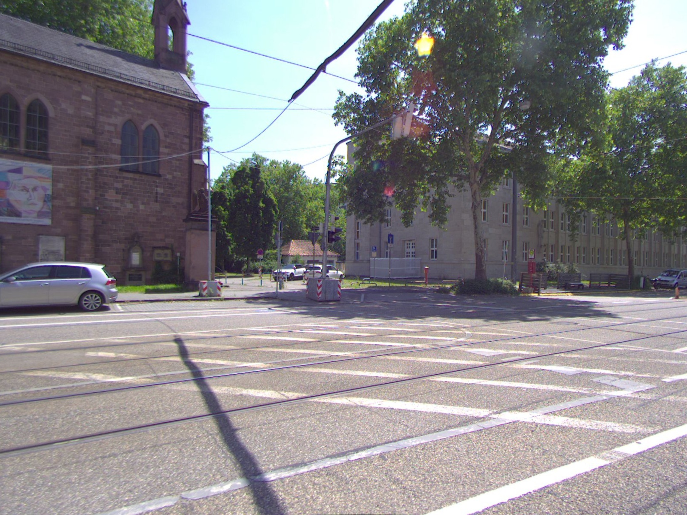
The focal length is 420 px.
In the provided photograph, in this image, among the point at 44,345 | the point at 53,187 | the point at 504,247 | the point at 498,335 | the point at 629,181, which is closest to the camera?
the point at 44,345

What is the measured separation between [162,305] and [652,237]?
6815cm

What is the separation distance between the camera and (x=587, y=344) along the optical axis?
776cm

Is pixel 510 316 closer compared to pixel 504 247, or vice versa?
pixel 510 316

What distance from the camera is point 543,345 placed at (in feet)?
25.1

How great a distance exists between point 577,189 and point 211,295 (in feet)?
106

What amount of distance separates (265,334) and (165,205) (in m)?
16.2

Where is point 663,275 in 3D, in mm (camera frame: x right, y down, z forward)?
(29777, 1643, 37878)

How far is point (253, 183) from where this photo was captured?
5367 centimetres

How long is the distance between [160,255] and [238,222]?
2940cm

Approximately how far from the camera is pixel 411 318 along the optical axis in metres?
11.5

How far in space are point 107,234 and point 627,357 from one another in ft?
69.9

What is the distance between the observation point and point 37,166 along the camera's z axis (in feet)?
62.4

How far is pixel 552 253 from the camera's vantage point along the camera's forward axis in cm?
4552

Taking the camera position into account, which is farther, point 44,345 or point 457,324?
point 457,324

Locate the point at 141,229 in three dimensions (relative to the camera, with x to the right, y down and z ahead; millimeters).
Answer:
(-10010, -1331, 21640)

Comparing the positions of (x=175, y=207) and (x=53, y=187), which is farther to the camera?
(x=175, y=207)

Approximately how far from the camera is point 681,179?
29972 millimetres

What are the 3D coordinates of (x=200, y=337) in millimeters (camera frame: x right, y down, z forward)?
(-2769, 1496, 8366)

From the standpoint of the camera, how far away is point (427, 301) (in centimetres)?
1782

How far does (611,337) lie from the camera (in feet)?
28.6

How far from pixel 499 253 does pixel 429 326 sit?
108ft

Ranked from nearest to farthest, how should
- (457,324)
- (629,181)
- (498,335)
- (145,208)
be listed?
(498,335) → (457,324) → (145,208) → (629,181)
